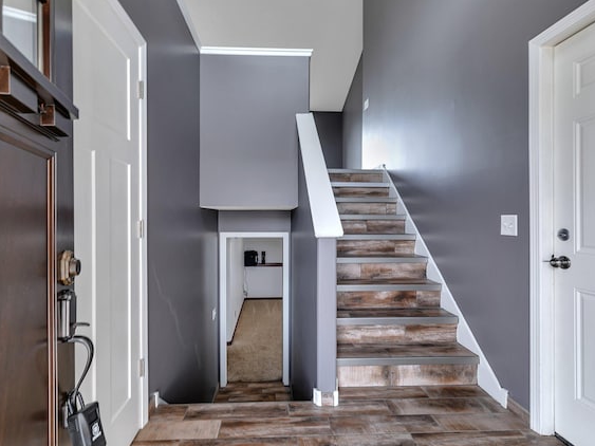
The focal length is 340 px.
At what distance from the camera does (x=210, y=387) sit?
3.71m

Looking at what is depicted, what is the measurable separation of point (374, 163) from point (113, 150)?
3741 mm

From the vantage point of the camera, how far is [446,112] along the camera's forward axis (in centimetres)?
260

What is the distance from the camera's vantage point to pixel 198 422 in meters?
1.71

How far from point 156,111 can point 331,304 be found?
4.99 feet

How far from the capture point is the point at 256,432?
1613 millimetres

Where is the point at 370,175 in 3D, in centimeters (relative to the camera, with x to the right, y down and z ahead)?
(85, -55, 403)

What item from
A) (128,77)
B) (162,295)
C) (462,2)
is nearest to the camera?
(128,77)

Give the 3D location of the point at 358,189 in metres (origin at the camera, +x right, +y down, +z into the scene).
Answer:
(0.67, -0.36, 3.76)

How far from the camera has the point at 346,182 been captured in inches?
149

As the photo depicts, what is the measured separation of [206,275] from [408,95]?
271cm

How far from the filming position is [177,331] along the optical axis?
2.35m

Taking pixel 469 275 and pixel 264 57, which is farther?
pixel 264 57

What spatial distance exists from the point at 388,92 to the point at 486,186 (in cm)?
235

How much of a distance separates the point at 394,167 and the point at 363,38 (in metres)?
2.74

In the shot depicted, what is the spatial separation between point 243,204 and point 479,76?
216cm

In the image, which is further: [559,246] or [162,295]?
[162,295]

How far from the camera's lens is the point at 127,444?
4.95ft

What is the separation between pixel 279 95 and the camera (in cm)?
334

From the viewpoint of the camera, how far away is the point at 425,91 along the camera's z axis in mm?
2995

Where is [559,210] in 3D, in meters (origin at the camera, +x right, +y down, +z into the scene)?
(1.23, -0.06, 1.66)

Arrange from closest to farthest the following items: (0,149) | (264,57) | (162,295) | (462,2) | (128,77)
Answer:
(0,149)
(128,77)
(162,295)
(462,2)
(264,57)

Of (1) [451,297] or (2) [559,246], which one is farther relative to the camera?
(1) [451,297]
